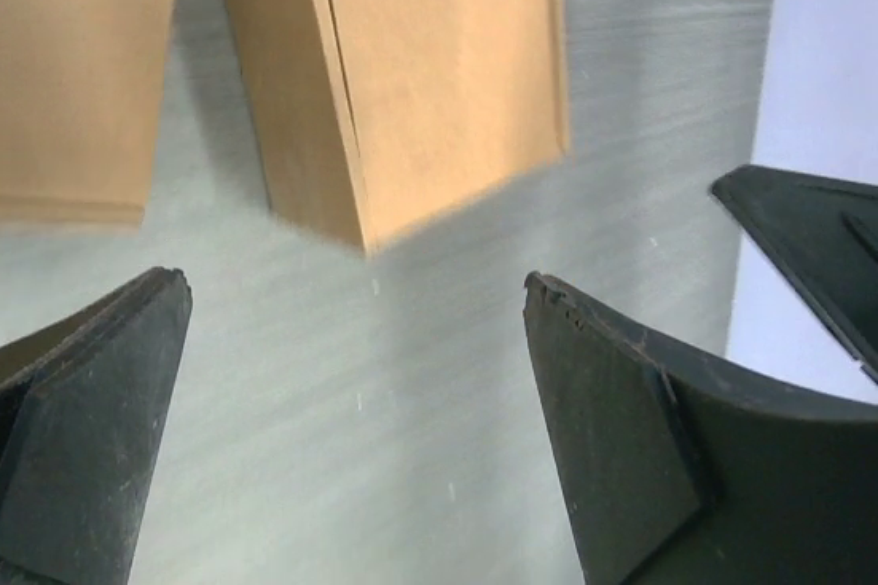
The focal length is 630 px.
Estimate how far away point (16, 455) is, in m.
0.075
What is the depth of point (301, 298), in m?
0.269
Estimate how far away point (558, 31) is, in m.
0.246
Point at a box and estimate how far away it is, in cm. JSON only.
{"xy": [397, 34], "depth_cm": 19.7}
